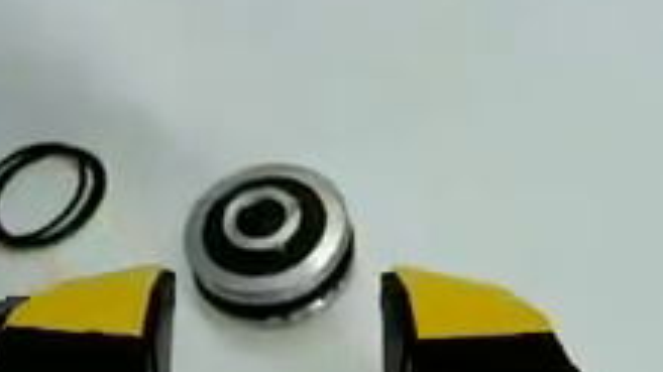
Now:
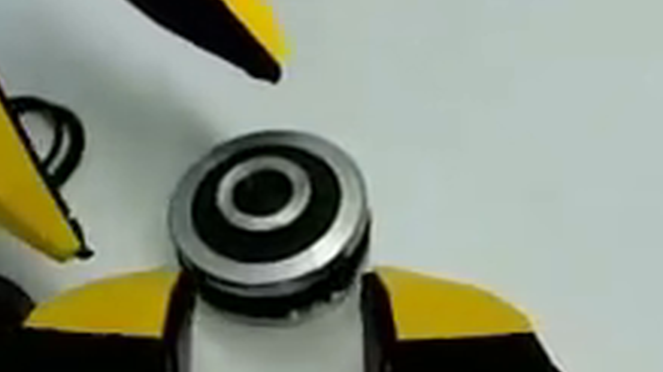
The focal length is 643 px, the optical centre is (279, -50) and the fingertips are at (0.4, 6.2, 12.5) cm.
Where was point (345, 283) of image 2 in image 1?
[330, 293]
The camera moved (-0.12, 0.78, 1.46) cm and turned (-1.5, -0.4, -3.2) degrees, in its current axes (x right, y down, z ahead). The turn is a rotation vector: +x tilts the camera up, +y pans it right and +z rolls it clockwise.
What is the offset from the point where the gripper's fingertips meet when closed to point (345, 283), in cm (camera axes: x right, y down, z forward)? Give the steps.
In image 1: (330, 293)
Lens distortion: too large to triangulate
Estimated depth ~ 11.9 cm
Right of the camera ~ 1.3 cm
Down from the camera ~ 6.8 cm
Offset = (right, down, depth) - fingertips = (1.3, 6.8, 11.9) - (0.4, 6.2, 12.5) = (0.9, 0.6, -0.6) cm
Between the fingers? yes
